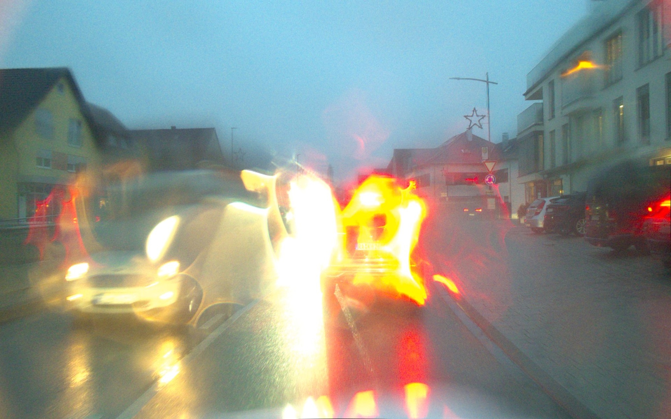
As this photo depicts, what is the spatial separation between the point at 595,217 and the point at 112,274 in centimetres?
1137

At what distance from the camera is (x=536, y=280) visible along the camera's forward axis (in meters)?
11.1

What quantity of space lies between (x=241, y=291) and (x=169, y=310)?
8.93ft

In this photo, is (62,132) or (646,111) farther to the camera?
(62,132)

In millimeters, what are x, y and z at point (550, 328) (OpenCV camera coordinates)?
(2608, 1446, 7023)

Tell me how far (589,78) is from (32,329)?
29.1 metres

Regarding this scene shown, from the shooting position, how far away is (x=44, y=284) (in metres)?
10.1

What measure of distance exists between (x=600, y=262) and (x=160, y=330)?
9622mm

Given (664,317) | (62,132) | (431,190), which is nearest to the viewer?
(664,317)

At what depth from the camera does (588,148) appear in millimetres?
30345

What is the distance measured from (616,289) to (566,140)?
1066 inches

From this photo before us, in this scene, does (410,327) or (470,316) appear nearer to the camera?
(410,327)

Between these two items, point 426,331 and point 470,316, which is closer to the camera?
point 426,331

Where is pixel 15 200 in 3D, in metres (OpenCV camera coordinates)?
(-23.45, -0.37, 40.63)

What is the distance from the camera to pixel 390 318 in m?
8.02

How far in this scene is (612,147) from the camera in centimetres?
2717

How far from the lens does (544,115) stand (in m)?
37.9

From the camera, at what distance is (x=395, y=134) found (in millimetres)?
8996

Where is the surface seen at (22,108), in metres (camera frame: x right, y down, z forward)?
(-24.03, -7.06, 42.54)

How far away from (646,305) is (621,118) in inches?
854

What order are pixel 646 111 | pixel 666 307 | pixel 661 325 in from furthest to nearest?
pixel 646 111
pixel 666 307
pixel 661 325

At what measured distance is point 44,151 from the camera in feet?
144

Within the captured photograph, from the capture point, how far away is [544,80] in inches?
1495
